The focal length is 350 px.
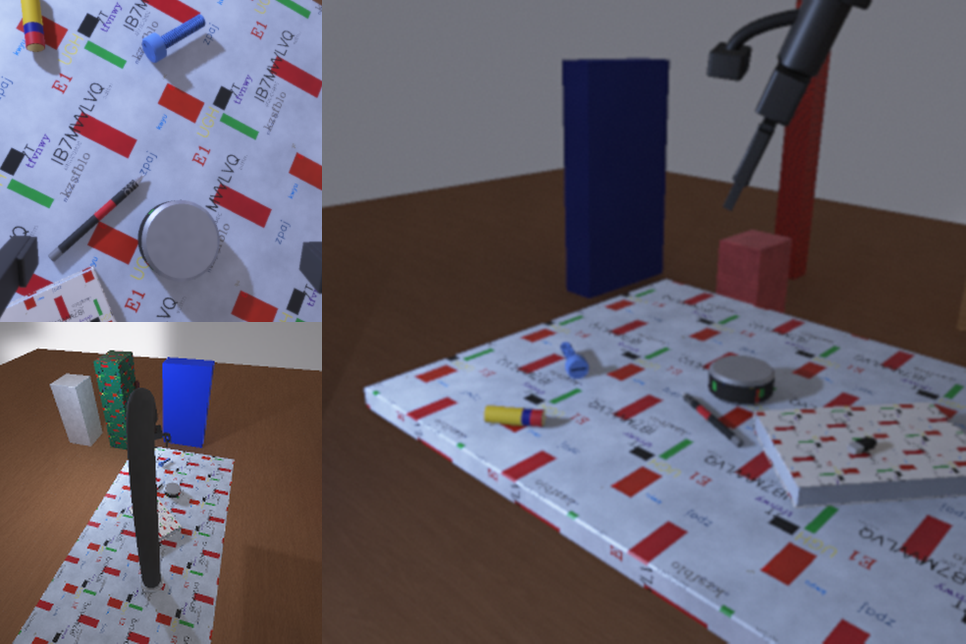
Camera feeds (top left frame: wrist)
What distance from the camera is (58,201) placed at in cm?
37.9

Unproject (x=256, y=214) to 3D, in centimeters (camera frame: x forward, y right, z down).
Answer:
(42.8, 11.4, 6.4)

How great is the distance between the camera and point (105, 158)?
0.40 m

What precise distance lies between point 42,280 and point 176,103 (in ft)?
0.82

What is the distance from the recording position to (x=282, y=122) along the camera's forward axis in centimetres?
45.3

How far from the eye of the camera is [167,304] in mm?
388

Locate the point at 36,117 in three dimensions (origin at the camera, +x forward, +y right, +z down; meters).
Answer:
(0.387, -0.140, -0.049)

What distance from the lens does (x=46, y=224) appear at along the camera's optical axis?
0.37 metres

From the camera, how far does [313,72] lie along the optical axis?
0.47 m

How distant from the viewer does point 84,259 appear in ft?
1.23

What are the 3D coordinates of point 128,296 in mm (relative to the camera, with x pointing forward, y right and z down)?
(380, -36, 149)

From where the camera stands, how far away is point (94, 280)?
351 mm

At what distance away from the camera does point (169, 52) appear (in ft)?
1.42
